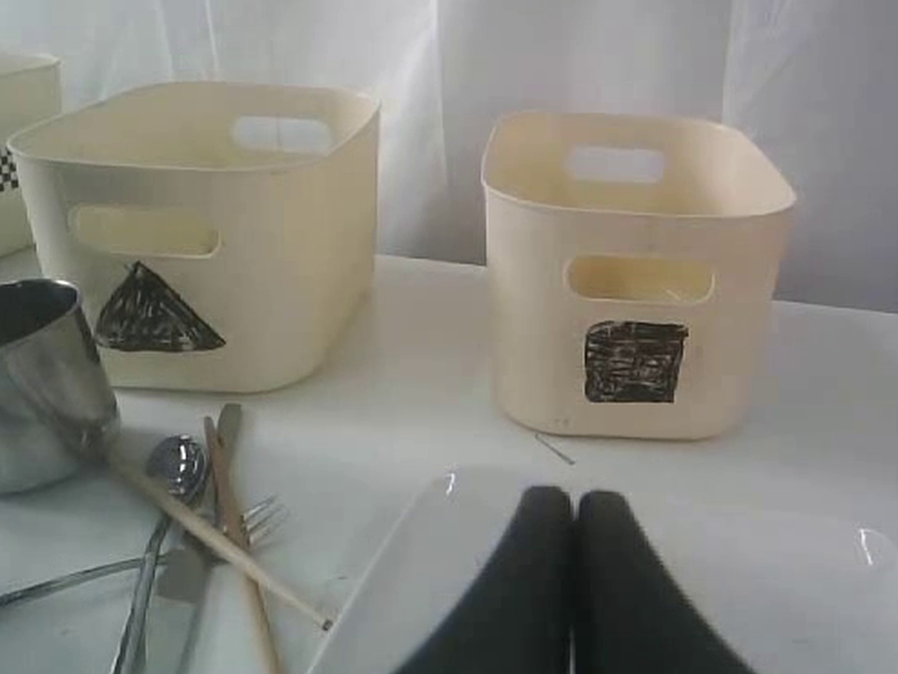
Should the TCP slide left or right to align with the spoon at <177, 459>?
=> Hmm, left.
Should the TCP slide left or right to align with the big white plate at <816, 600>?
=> Hmm, right.
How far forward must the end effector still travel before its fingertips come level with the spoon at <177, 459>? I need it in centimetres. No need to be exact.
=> 34 centimetres along the approach axis.
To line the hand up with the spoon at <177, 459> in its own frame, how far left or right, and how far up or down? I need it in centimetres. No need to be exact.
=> Move the gripper 21 centimetres left and 18 centimetres down.
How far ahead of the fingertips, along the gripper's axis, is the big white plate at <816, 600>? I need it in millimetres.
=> Roughly 243 millimetres ahead of the tips.
